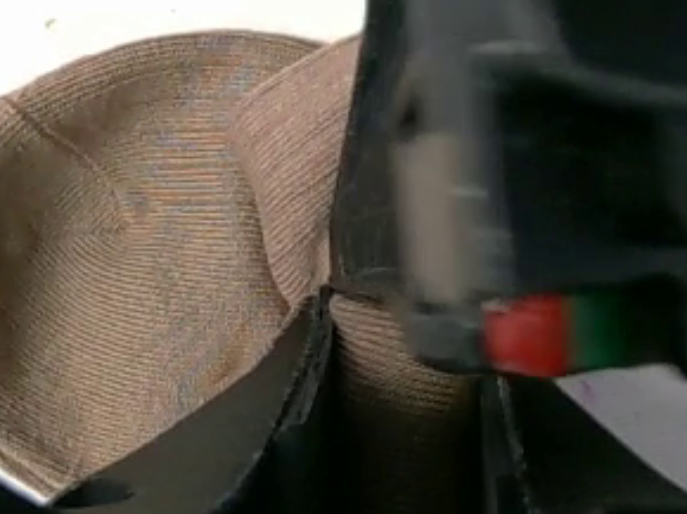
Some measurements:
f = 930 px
Compute the depth of the surface at column 602, row 410 in camera coordinates.
a) 0.155 m
b) 0.081 m
c) 0.042 m
a
What's the z-distance of the surface at column 283, row 422 from the camera?
a) 0.095 m
b) 0.156 m
a
The surface at column 593, row 477 is it farther from camera than the surface at column 122, row 354?
a) No
b) Yes
a
In this picture, how far from the camera is the surface at column 652, row 425?
a) 0.300 m
b) 0.153 m
b
If I drew a straight line from the surface at column 207, row 361 to the surface at column 143, row 91, how long would it be?
a) 0.031 m
b) 0.077 m
c) 0.048 m
d) 0.121 m
c
